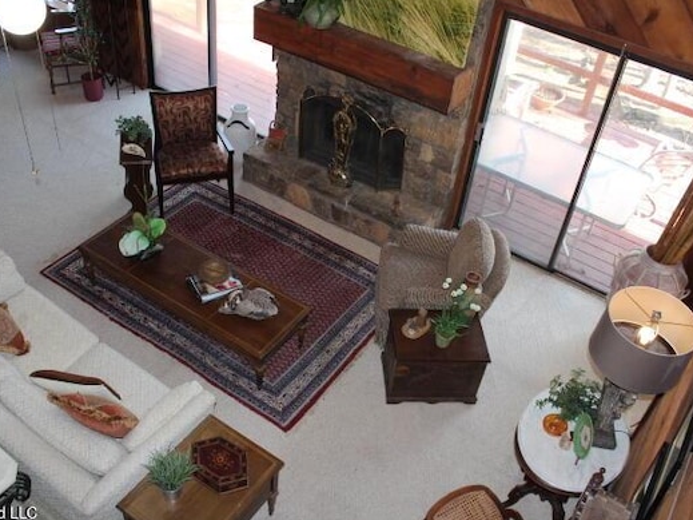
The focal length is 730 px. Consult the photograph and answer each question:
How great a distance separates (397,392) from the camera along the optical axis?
5498mm

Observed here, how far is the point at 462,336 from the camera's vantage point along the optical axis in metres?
5.39

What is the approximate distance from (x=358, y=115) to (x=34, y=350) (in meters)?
3.45

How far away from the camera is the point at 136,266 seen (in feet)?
18.8

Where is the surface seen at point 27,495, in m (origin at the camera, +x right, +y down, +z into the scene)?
(-1.78, 1.31, 4.09)

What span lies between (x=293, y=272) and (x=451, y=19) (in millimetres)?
2532

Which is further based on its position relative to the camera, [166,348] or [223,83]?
[223,83]

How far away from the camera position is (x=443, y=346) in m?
5.27

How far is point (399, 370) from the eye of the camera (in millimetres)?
5324

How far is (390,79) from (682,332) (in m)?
3.11

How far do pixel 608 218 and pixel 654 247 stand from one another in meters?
1.07

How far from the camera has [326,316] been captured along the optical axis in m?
6.21

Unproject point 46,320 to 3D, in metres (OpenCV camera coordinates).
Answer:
(-2.17, 0.43, 5.29)

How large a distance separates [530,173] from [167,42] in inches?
182

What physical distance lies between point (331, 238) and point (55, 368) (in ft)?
9.38

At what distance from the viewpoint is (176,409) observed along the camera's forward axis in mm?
4461

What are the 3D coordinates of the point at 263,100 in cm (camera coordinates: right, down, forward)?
(-96, -185, 851)

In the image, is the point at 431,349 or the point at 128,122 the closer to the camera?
the point at 431,349

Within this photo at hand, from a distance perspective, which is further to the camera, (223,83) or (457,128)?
(223,83)

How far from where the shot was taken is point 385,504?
16.1 feet

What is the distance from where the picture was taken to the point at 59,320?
17.4 ft

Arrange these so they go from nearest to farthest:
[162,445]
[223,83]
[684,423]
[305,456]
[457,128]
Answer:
[684,423]
[162,445]
[305,456]
[457,128]
[223,83]

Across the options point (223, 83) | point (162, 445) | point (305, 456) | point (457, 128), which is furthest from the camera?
point (223, 83)
